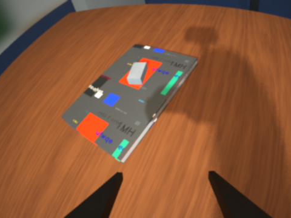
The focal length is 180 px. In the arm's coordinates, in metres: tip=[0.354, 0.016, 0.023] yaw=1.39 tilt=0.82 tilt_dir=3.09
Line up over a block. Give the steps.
Block: at (137, 73)
Where the gripper would land if lowered vertically: (174, 194)
Offset right in the image ≈ -0.057 m
Offset up in the image ≈ 0.211 m
Image right, in the arm's axes = (cos(yaw), sin(yaw)) = (cos(1.39), sin(1.39)) = (0.180, 0.984)
Image up, in the arm's axes = (-sin(yaw), cos(yaw)) = (-0.984, 0.180)
Move = offset right * image right + offset up * image up = -0.057 * (0.180, 0.984) + 0.211 * (-0.984, 0.180) = (-0.218, -0.018) m
New position = tip + move = (0.354, 0.016) + (-0.218, -0.018) = (0.136, -0.002) m
Distance to move = sqrt((-0.218)^2 + (-0.018)^2) = 0.219 m
Lined up before the move (within 0.02 m)? 0.219 >= 0.02, so no
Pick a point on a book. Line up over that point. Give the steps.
Book: at (126, 104)
Where the gripper would land if lowered vertically: (174, 194)
Offset right in the image ≈ -0.077 m
Offset up in the image ≈ 0.152 m
Image right, in the arm's axes = (cos(yaw), sin(yaw)) = (cos(1.39), sin(1.39)) = (0.180, 0.984)
Image up, in the arm's axes = (-sin(yaw), cos(yaw)) = (-0.984, 0.180)
Move = offset right * image right + offset up * image up = -0.077 * (0.180, 0.984) + 0.152 * (-0.984, 0.180) = (-0.163, -0.048) m
New position = tip + move = (0.354, 0.016) + (-0.163, -0.048) = (0.191, -0.032) m
Distance to move = sqrt((-0.163)^2 + (-0.048)^2) = 0.170 m
Lined up before the move (within 0.02 m)? 0.170 >= 0.02, so no
